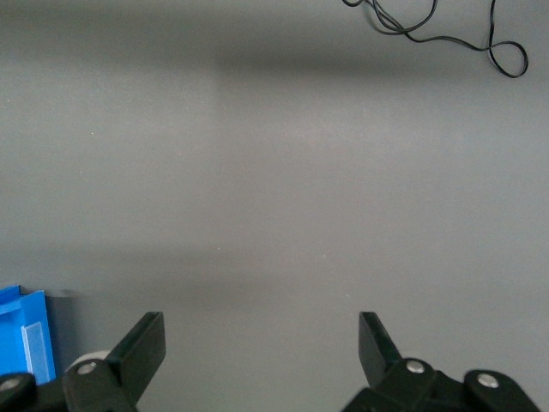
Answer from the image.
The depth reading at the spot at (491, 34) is 21.5 inches.
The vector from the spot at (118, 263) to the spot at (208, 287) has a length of 6.5 inches.
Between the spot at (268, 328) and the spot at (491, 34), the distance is 24.8 inches.
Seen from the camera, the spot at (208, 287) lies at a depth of 23.2 inches.
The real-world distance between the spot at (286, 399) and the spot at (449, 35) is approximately 27.7 inches.
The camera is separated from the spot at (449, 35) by 21.5 inches.
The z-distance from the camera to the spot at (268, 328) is 23.7 inches.
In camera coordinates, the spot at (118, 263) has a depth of 22.9 inches.
